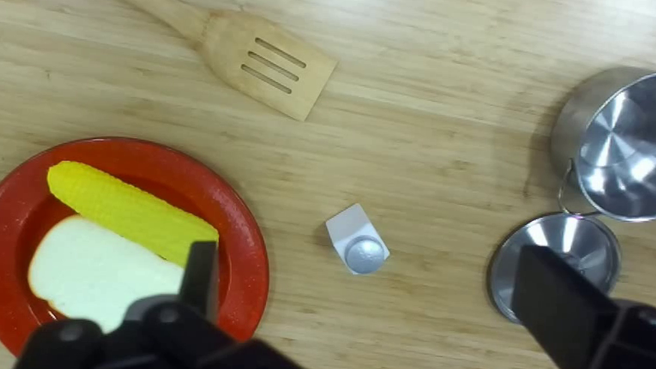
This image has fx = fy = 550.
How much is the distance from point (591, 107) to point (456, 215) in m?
0.138
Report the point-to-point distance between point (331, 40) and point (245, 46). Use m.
0.068
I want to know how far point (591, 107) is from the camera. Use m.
0.461
